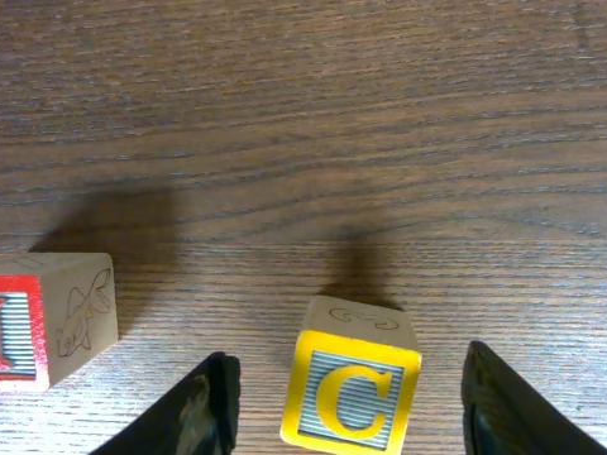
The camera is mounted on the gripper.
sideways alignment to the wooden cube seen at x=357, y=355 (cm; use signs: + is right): 0.6
